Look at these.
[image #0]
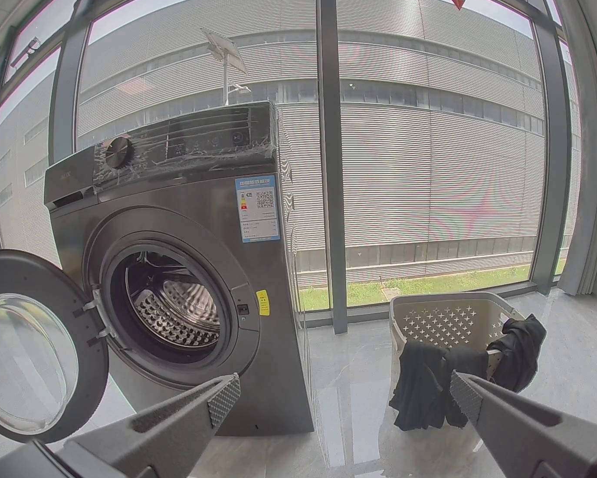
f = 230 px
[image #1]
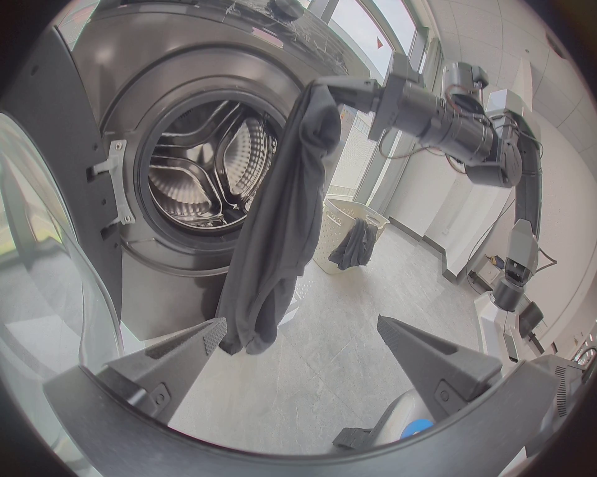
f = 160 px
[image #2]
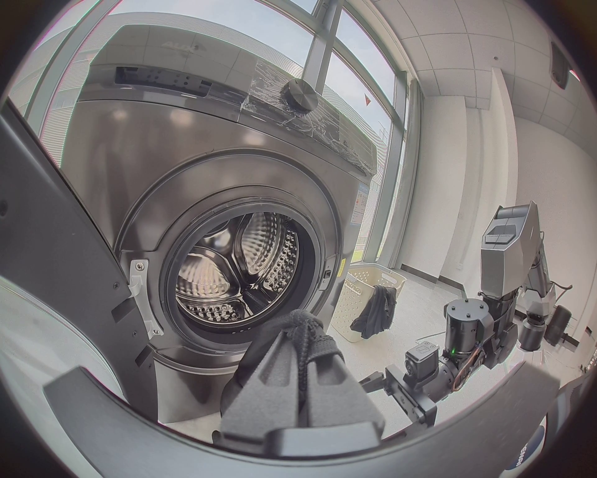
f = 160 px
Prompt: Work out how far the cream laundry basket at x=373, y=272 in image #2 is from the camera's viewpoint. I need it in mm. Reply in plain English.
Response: The cream laundry basket at x=373, y=272 in image #2 is at a depth of 994 mm.

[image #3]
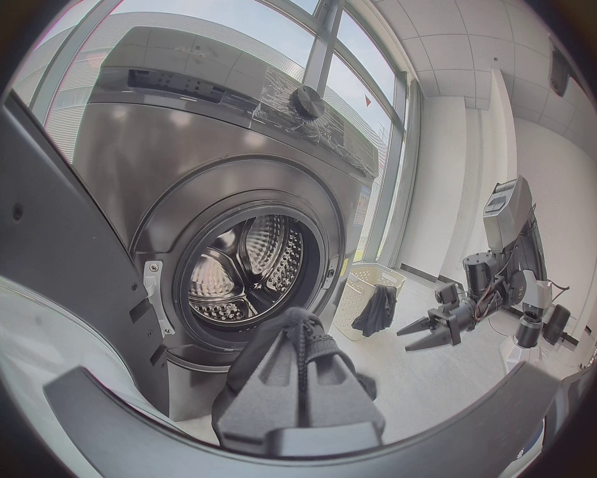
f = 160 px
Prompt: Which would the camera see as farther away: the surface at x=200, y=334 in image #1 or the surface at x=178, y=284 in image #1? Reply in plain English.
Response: Between the surface at x=178, y=284 in image #1 and the surface at x=200, y=334 in image #1, the one that lies farther from the camera is the surface at x=178, y=284 in image #1.

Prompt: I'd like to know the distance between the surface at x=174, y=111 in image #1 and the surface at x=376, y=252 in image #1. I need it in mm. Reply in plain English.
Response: The 3D distance between the surface at x=174, y=111 in image #1 and the surface at x=376, y=252 in image #1 comes to 1438 mm.

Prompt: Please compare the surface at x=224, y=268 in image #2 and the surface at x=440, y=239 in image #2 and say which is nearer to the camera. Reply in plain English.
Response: Of the two, the surface at x=224, y=268 in image #2 and the surface at x=440, y=239 in image #2, the one nearest the camera is the surface at x=224, y=268 in image #2.

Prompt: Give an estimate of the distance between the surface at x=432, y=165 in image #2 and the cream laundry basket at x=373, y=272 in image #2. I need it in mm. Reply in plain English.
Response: The distance from the surface at x=432, y=165 in image #2 to the cream laundry basket at x=373, y=272 in image #2 is 1963 mm.

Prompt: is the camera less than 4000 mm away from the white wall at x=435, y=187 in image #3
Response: yes

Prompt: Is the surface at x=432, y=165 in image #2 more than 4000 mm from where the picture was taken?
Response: no

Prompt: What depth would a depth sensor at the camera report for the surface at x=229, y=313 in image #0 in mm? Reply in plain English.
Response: The depth of the surface at x=229, y=313 in image #0 is 444 mm.

